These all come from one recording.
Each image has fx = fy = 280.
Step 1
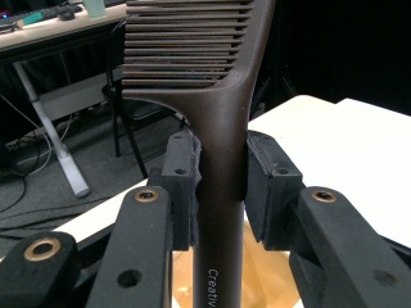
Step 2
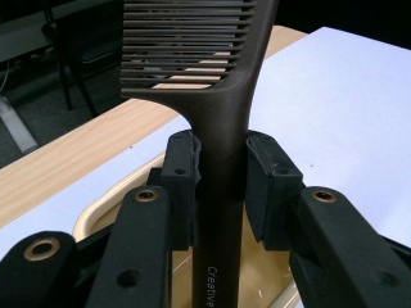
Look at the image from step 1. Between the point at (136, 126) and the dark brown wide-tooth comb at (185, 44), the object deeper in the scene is the point at (136, 126).
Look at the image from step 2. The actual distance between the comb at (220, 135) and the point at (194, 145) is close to 0.4 inches.
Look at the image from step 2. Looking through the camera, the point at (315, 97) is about 13.2 inches away.
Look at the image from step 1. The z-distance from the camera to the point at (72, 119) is 73.6 inches.
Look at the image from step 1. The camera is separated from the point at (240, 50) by 3.7 inches.
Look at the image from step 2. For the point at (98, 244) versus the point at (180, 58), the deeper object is the point at (180, 58).
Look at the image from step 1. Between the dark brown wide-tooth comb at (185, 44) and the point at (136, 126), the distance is 40.5 inches.
